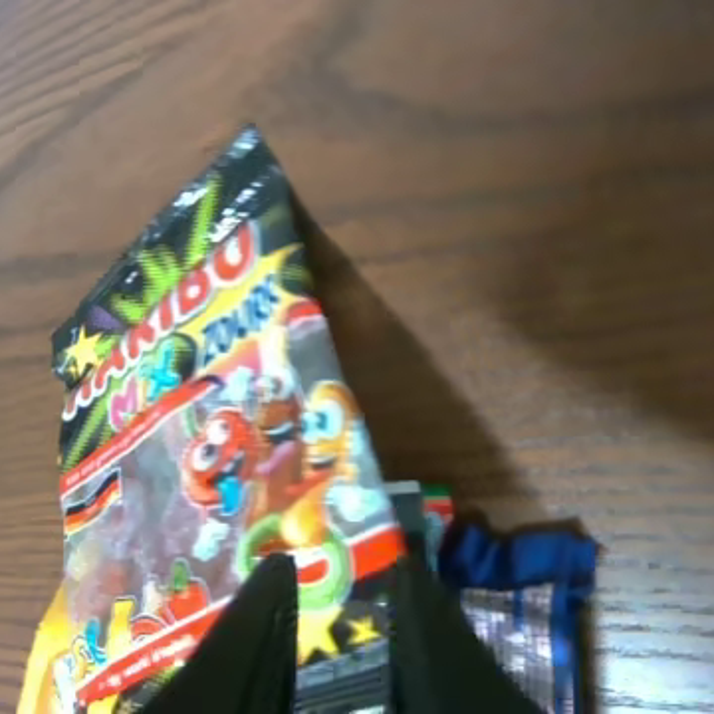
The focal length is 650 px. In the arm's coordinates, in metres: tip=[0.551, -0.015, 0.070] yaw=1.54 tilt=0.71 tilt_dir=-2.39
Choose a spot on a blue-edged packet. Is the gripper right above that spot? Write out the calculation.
Blue-edged packet: at (520, 576)
Spot straight below the gripper: (494, 500)
Gap right in the picture: about 0.008 m
Gap up in the picture: about -0.017 m
Picture right, in the arm's axes = (cos(yaw), sin(yaw)) = (cos(1.54), sin(1.54)) = (0.031, 1.000)
Picture up, in the arm's axes = (-sin(yaw), cos(yaw)) = (-1.000, 0.031)
Move = gap right * picture right + gap up * picture up = 0.008 * (0.031, 1.000) + (-0.017) * (-1.000, 0.031) = (0.017, 0.007) m
New position = tip + move = (0.551, -0.015) + (0.017, 0.007) = (0.568, -0.008) m
Length of the move = sqrt(0.017^2 + 0.007^2) = 0.018 m
Lined up (within 0.02 m)? 0.018 < 0.02, so yes
